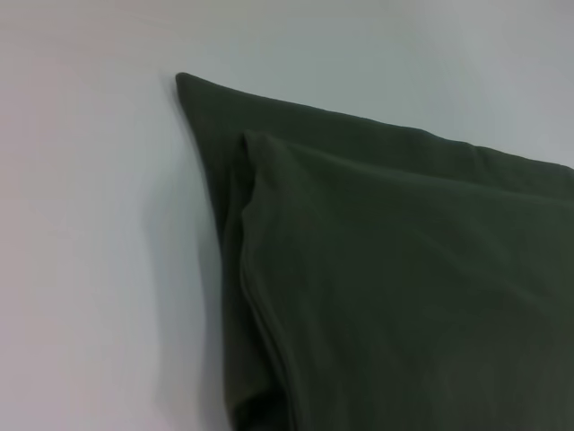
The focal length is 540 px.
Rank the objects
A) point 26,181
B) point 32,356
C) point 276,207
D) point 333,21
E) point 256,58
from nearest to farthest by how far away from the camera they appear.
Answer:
point 32,356, point 26,181, point 276,207, point 256,58, point 333,21

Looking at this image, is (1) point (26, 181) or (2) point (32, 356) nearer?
(2) point (32, 356)

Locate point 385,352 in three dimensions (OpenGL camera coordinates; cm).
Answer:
(4.9, -6.4, -26.0)

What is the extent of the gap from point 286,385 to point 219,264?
0.199 feet

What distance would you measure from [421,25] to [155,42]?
319mm

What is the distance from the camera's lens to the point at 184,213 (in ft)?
0.837

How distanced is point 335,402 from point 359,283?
0.066m

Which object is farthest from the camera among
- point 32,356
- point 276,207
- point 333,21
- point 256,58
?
point 333,21

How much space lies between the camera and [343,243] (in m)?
0.294

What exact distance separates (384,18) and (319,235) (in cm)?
30.6

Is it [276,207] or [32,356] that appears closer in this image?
[32,356]

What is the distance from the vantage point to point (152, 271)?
0.750 feet

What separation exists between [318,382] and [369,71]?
275 mm

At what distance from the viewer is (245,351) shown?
0.750ft

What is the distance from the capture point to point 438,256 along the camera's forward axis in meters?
0.321

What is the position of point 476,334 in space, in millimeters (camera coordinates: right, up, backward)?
(105, -63, -296)

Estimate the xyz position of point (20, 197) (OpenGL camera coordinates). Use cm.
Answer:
(-10.4, 0.8, -22.0)

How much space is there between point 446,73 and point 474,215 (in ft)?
0.620

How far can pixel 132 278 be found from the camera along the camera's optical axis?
22.2 cm

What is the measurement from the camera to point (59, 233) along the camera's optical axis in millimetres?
218

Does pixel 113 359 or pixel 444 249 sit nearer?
pixel 113 359

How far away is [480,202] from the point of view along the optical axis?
381 millimetres

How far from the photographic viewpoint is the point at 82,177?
0.788 feet
